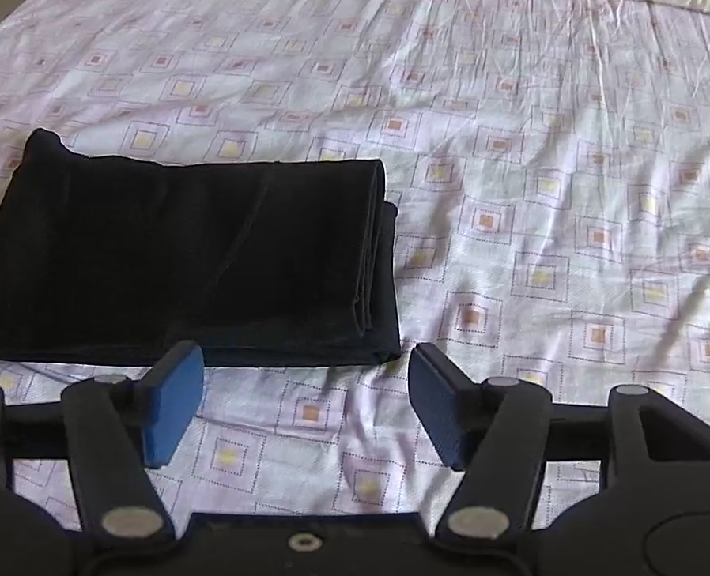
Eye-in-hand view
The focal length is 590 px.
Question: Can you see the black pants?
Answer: yes

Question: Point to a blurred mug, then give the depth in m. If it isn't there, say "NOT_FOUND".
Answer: NOT_FOUND

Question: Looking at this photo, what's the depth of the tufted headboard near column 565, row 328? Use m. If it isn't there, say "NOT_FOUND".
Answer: NOT_FOUND

